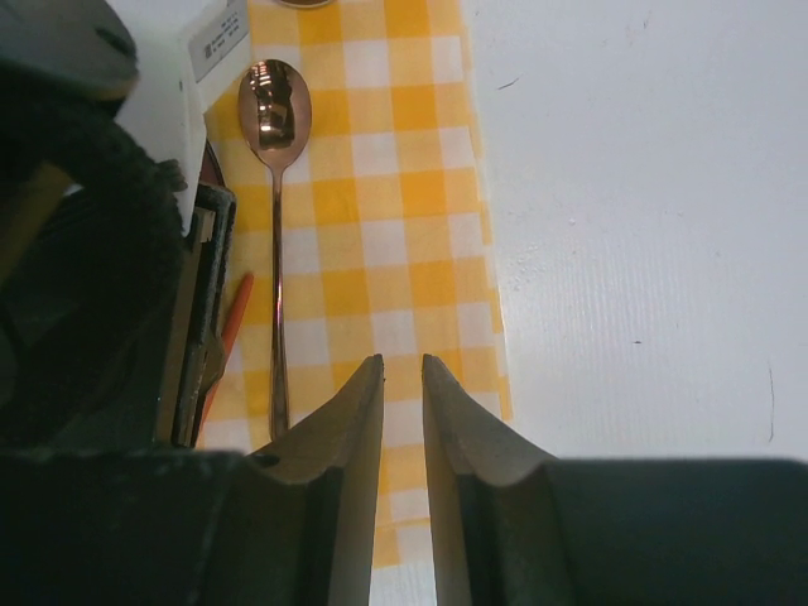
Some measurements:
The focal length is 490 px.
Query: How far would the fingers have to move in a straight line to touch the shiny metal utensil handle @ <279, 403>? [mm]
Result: 149 mm.
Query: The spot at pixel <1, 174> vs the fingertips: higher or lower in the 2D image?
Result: Higher.
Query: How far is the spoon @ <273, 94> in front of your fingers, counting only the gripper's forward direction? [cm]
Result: 16.6 cm.
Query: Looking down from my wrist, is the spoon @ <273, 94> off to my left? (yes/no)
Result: Yes.
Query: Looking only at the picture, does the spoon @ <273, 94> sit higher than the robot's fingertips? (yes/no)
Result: Yes.
